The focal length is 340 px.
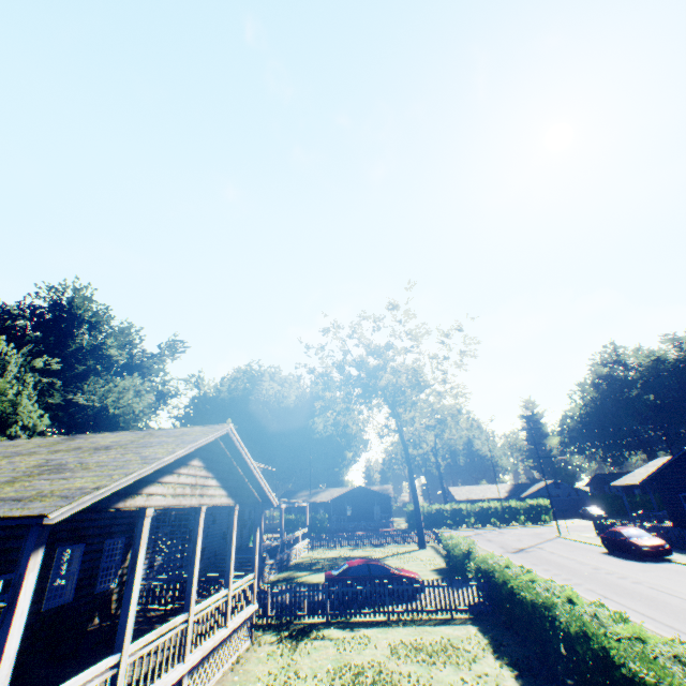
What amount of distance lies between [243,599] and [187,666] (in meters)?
4.29

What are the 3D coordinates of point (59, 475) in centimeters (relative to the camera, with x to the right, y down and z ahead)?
(-521, 243, 630)

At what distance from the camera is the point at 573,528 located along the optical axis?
40.0 meters

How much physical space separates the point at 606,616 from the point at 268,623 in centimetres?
1215

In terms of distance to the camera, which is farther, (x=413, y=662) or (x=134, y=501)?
(x=413, y=662)

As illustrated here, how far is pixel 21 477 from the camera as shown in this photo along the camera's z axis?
6367mm

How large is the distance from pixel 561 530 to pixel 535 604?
126 feet

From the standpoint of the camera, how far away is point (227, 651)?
1056 cm

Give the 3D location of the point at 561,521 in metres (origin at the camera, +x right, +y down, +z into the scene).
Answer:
(31.72, 25.95, 49.88)

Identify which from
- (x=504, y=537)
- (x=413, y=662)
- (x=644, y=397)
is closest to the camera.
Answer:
(x=413, y=662)

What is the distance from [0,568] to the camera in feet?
25.9

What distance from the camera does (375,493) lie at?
5781 cm

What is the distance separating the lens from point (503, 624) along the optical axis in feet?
41.4

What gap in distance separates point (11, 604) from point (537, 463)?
88.9 metres

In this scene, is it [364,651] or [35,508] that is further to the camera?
[364,651]

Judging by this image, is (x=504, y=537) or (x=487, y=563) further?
(x=504, y=537)

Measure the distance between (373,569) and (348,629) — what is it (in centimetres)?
401

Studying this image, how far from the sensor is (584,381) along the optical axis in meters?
79.8

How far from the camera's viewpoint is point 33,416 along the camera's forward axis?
32.5 metres

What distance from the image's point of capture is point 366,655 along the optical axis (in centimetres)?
1073

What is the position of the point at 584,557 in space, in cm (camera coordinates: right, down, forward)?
(1657, 1473, 2352)

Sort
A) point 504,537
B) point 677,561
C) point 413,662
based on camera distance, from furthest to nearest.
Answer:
point 504,537 → point 677,561 → point 413,662

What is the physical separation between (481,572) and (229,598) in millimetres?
10784
